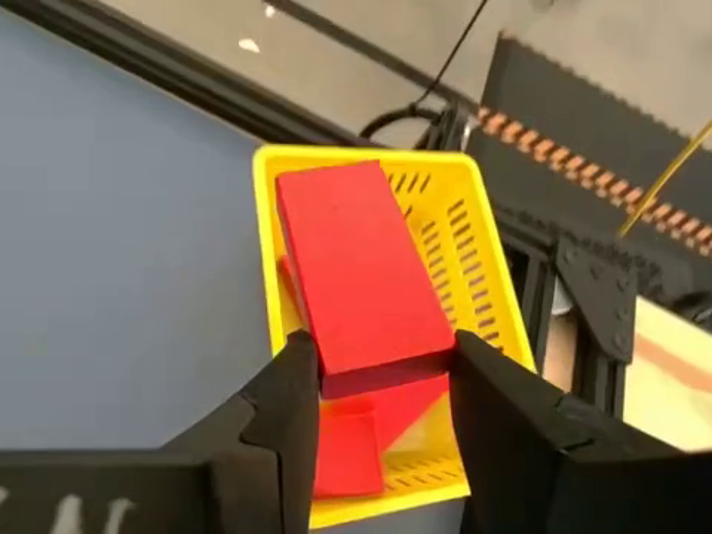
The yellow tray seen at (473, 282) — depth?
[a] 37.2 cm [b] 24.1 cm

b

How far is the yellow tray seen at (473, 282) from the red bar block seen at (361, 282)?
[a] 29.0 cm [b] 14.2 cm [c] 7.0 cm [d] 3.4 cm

b

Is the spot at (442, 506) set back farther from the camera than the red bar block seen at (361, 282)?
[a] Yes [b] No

a

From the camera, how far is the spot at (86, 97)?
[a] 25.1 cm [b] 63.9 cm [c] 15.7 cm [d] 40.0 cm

a

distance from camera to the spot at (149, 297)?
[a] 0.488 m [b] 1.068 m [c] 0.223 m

c

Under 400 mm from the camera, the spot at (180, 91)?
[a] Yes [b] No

a

